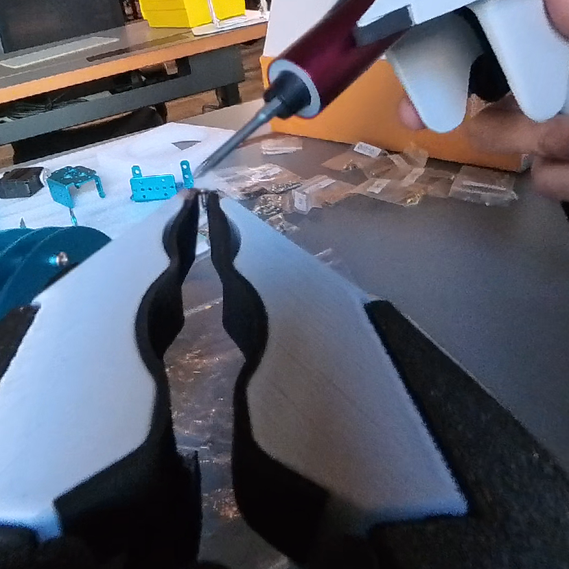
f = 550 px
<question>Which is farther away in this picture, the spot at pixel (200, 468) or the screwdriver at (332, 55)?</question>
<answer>The spot at pixel (200, 468)</answer>
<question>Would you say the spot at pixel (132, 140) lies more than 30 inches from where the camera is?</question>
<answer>No</answer>
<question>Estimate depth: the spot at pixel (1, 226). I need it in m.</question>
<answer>0.490 metres</answer>
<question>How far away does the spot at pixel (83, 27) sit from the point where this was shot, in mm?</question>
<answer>1885 millimetres</answer>
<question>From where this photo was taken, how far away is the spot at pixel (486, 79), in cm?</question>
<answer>22.4 centimetres</answer>
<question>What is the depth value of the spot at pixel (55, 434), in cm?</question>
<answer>7.0 centimetres</answer>
